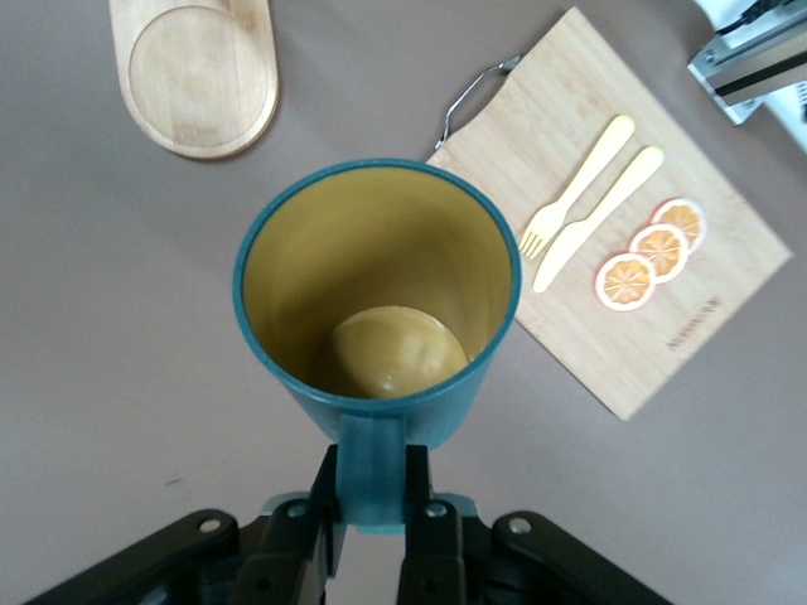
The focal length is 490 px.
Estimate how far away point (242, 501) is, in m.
0.501
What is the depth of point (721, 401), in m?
0.524
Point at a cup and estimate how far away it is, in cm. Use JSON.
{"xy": [376, 284], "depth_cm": 21.0}
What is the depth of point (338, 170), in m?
0.153
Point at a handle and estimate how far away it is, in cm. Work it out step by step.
Location: (621, 129)
Endpoints: (565, 207), (628, 118)
Size in the image = sqrt((628 - 565)^2 + (207 - 118)^2) = 109 px
Real size ≈ 10.1 cm
Depth = focal length * real size / size in the image = 490 * 10.1 / 109 = 45.4 cm
